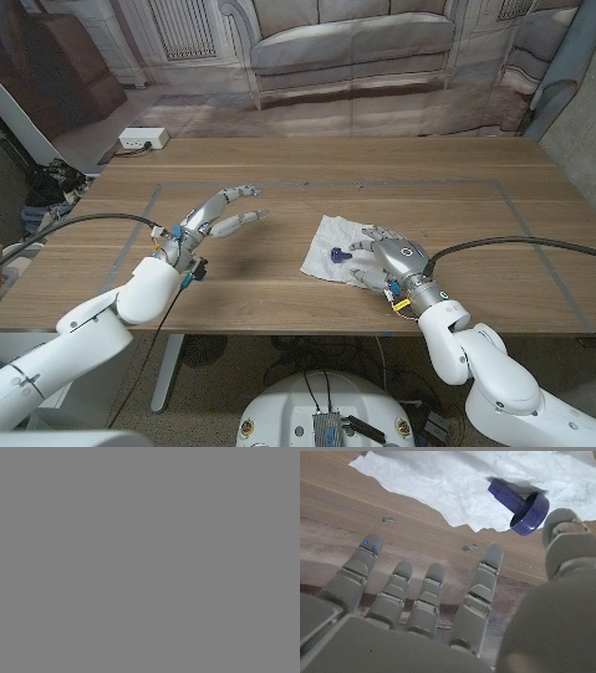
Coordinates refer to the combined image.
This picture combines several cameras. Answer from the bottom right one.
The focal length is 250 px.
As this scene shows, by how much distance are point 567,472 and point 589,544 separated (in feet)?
0.33

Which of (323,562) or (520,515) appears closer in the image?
(520,515)

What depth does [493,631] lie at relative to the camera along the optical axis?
81.1 centimetres

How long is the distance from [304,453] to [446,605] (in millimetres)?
580

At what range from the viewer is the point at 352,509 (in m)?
0.43

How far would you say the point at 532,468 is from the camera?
6.89 inches

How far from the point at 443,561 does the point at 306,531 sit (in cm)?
39.1

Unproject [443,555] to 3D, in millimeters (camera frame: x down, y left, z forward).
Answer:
(-15, 15, 705)

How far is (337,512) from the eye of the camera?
1.606ft

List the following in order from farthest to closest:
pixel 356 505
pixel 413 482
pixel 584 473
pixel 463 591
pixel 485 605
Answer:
pixel 463 591
pixel 356 505
pixel 413 482
pixel 584 473
pixel 485 605

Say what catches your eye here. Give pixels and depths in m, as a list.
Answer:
- nut (519, 505): 0.218 m
- sheet (498, 451): 0.167 m

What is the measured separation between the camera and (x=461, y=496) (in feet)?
0.84

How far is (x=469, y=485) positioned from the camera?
9.16 inches

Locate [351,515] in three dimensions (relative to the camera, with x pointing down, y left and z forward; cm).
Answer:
(-8.3, 18.7, 48.1)

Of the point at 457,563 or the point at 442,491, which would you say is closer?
the point at 442,491

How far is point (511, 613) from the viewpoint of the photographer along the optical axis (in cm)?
85.1

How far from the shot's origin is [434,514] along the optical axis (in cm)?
35.3

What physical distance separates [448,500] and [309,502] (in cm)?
31.5
